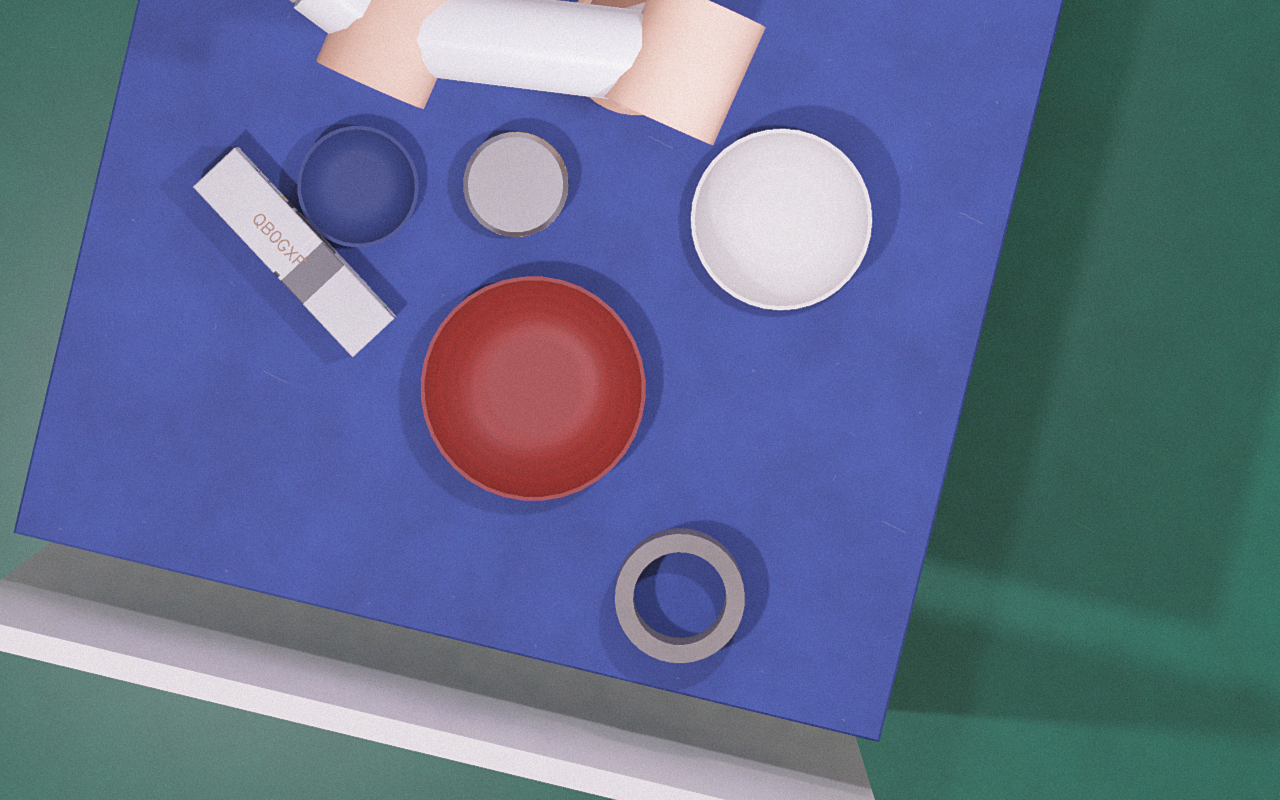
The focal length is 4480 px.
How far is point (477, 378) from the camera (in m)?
3.668
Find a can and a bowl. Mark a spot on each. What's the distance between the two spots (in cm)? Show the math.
Can: at (516, 184), depth: about 362.6 cm
Bowl: at (781, 219), depth: about 365.8 cm
Gap across the image: about 21.7 cm
Depth gap = 365.8 - 362.6 = 3.2 cm
Total distance = sqrt(gap across the image^2 + depth gap^2) = sqrt(21.7^2 + 3.2^2) = 21.9 cm
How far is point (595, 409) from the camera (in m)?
3.667
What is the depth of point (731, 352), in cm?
367.0
